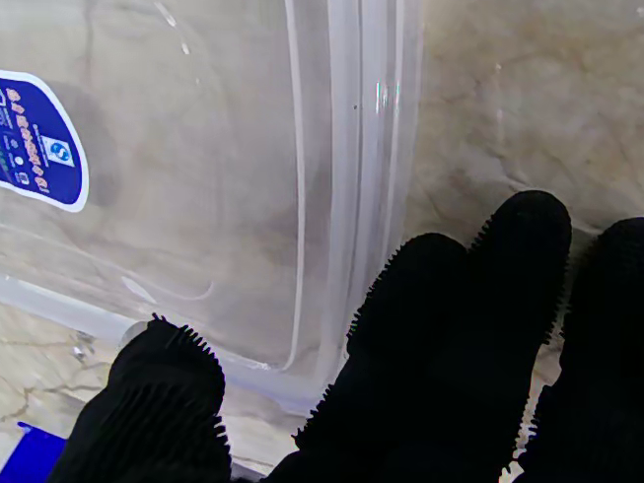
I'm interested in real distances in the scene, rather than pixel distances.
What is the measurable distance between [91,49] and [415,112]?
0.267 ft

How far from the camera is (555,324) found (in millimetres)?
125

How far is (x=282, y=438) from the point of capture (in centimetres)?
19.4

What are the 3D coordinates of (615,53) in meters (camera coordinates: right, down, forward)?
(0.050, -0.032, 0.089)

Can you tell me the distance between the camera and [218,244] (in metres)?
0.155

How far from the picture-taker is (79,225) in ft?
0.583

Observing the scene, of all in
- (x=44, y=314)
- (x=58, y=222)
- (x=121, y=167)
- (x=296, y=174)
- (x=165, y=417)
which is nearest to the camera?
(x=165, y=417)

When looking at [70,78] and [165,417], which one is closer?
[165,417]

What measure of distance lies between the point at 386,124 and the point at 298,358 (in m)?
0.083

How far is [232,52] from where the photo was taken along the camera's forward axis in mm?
122

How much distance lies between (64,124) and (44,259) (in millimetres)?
61

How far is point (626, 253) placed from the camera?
3.96 inches

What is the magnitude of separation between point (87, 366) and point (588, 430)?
194 millimetres

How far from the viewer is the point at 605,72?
0.091 meters

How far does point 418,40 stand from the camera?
0.338ft

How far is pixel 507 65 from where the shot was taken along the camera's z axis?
0.098 metres

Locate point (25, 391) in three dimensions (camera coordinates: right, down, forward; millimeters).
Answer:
(-136, 70, 263)

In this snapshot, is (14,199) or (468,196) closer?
(468,196)

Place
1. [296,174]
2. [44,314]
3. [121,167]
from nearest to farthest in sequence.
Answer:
1. [296,174]
2. [121,167]
3. [44,314]

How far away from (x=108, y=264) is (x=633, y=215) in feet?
0.502

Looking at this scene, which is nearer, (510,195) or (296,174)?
(510,195)

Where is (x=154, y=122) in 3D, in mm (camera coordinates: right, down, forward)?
(-41, -29, 142)

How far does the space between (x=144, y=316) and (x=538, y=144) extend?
0.463ft
